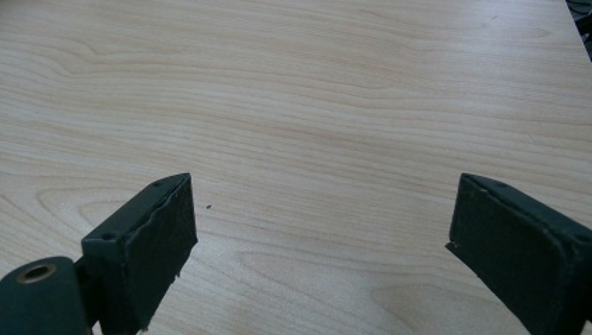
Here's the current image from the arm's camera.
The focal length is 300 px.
What's the distance from my viewpoint to point 450,217 (m)?
Answer: 0.136 m.
closer one? point 394,270 / point 383,97
Answer: Point 394,270.
What's the camera's distance to point 106,80 (m)?
Answer: 0.205 m.
how far point 404,183 from point 106,80
Report lengths in m.
Answer: 0.202 m.
How much is the distance from point 133,53 to point 450,217 (m)?
Answer: 0.234 m.
For this image, determine the depth of point 404,183. Report lengths in m.
Answer: 0.147 m.
